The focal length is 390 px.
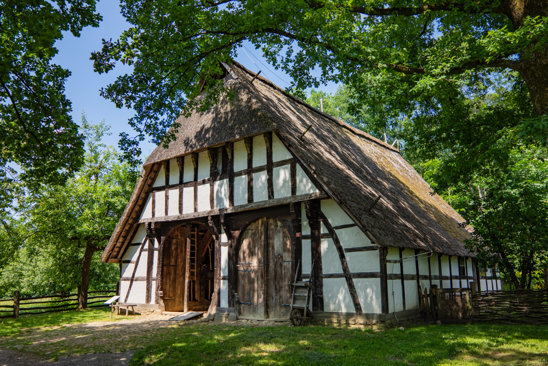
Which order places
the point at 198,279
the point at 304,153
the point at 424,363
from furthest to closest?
the point at 198,279, the point at 304,153, the point at 424,363

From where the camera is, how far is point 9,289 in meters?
25.1

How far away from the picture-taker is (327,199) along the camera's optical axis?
10.5m

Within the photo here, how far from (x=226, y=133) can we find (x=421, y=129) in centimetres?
593

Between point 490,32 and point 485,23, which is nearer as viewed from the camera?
point 490,32

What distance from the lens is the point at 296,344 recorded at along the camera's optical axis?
753 centimetres

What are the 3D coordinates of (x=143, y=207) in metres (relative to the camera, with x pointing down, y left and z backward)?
(0.96, 5.05, -15.13)

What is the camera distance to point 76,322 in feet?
43.8

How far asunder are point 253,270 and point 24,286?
28010 mm

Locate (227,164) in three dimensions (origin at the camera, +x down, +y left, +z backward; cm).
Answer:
(-60, 155, -1287)

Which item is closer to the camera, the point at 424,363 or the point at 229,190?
the point at 424,363

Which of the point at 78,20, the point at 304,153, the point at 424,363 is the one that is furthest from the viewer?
the point at 304,153

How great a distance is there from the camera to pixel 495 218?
11859 mm

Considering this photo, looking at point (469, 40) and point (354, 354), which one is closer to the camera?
point (354, 354)

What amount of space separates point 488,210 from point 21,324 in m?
15.7

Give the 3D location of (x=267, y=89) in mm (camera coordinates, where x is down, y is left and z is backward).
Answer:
(-3639, 246, -15242)

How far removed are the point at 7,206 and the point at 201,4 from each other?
7146 mm

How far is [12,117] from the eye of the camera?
24.1 feet

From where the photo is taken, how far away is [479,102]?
17.7 metres

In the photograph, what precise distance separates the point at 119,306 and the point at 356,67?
472 inches

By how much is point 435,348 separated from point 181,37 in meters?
8.56

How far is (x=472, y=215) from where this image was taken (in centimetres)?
1238

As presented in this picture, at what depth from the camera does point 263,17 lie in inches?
347
